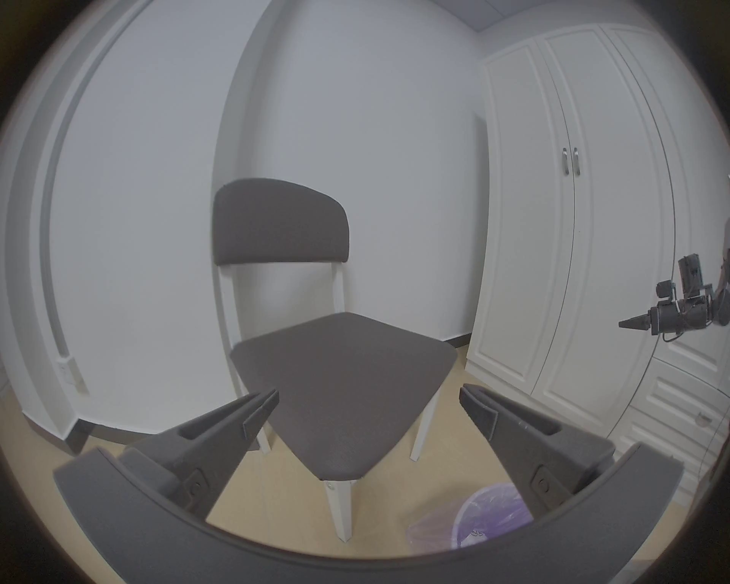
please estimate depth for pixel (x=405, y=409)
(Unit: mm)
Maybe 244 mm.
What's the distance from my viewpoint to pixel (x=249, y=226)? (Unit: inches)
Close to 14.7 in.
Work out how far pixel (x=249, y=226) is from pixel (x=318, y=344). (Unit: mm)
About 293 mm apart.
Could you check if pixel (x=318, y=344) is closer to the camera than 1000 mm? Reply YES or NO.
YES
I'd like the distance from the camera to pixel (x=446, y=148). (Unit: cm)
That's 86.4 cm.
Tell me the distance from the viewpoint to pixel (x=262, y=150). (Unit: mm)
Maybe 555 mm.
